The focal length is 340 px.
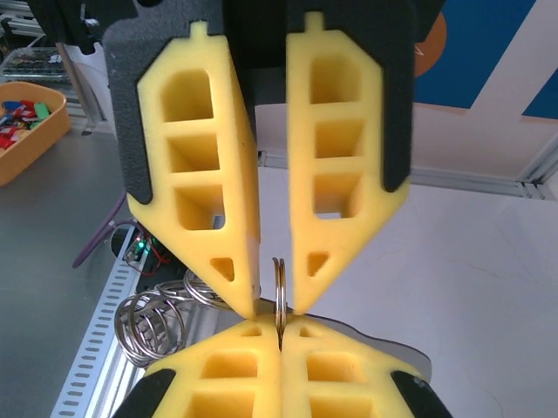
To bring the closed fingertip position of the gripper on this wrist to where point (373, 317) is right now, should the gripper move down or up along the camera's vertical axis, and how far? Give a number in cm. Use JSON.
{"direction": "down", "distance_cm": 13.5}

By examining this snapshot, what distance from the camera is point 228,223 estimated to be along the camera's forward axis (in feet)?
0.247

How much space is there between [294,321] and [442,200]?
2.310ft

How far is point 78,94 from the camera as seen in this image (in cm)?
69.9

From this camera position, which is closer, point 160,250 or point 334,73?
point 334,73

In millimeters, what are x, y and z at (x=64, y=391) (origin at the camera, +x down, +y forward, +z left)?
(233, 433, 272)

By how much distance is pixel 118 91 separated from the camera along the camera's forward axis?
0.072 metres

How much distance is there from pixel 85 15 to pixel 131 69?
320 mm

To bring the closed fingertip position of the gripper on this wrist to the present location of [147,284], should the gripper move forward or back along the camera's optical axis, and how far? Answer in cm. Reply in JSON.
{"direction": "forward", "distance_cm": 43.5}

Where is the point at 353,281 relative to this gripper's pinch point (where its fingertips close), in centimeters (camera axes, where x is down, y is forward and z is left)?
(8.7, 47.3, -12.5)

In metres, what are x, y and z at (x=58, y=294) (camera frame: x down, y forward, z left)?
(0.128, 0.507, 0.326)

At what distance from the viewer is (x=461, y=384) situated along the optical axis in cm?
48.1

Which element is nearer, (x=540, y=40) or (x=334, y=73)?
(x=334, y=73)

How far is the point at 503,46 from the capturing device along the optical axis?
23.34 inches

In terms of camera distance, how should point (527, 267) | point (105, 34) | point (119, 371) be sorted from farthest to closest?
point (527, 267) > point (119, 371) > point (105, 34)

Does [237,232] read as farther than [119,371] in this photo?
No

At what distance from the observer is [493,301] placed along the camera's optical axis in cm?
56.8

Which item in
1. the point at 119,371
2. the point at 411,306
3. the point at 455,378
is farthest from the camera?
the point at 411,306

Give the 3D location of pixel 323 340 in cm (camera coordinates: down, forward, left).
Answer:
(2.9, 7.5, -1.0)

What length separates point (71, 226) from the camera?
1.905 feet

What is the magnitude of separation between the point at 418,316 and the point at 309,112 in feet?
1.799

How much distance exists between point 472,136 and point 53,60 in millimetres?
993

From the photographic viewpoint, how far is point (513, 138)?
0.742m

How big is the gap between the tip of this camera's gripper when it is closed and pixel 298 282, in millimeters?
23

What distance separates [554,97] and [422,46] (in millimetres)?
301

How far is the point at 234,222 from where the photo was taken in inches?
2.96

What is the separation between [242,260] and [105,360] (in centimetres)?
48.5
